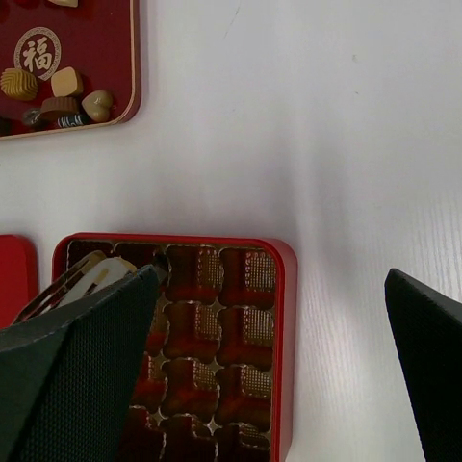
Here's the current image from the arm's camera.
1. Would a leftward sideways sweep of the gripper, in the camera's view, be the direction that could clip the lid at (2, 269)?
Yes
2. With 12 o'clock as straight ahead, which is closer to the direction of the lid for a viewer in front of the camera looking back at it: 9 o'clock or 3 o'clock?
3 o'clock
